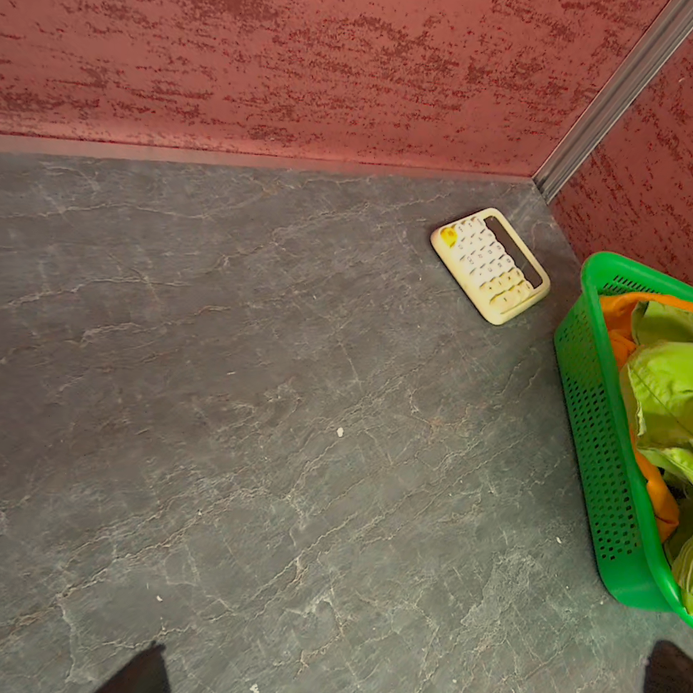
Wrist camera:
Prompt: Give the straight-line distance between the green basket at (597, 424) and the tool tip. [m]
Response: 0.430

